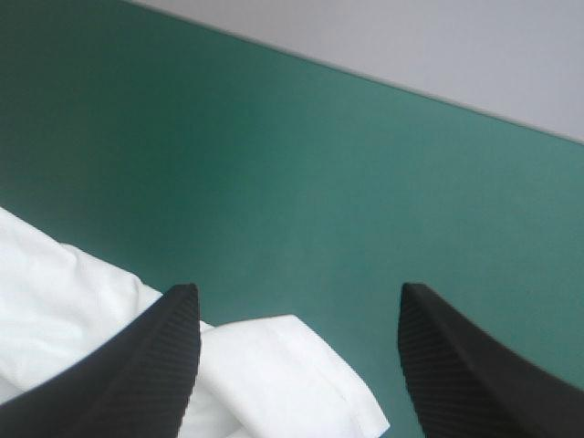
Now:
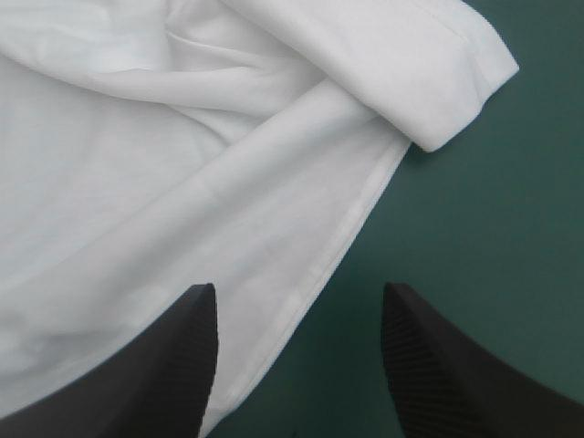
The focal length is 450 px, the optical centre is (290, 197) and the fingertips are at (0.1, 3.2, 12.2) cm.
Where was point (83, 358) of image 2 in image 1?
out of view
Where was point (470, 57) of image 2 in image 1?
[353, 418]
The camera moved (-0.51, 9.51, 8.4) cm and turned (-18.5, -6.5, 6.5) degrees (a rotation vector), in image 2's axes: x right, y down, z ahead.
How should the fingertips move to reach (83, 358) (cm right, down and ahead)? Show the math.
Match in image 1: out of view, so can't triangulate
Depth by eye ~ 22.4 cm
Right of the camera ~ -10.2 cm
Down from the camera ~ 7.9 cm
Offset = (right, down, depth) - fingertips = (-10.2, 7.9, 22.4) - (0.1, 3.2, 12.2) = (-10.3, 4.7, 10.2) cm
Between the fingers? no
